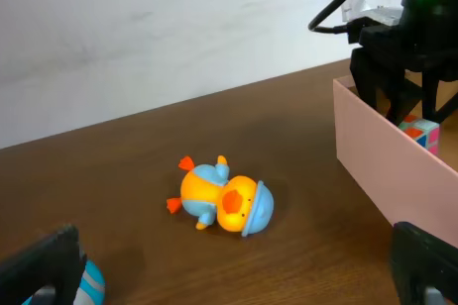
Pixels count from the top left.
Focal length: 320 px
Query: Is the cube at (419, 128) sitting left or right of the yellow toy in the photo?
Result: Right.
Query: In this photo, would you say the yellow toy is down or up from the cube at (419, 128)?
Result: Down.
